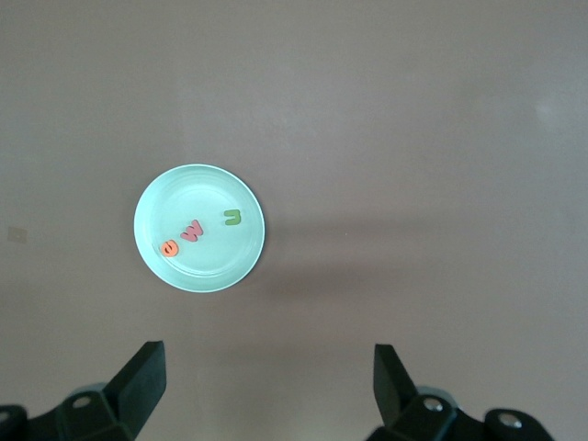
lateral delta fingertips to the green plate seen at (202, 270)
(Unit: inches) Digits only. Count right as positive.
-5.3
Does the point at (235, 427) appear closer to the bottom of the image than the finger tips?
yes
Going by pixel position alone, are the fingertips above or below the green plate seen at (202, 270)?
below
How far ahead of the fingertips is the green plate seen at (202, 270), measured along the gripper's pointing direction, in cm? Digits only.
40.0
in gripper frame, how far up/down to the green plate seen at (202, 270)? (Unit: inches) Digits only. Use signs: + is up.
-2.5
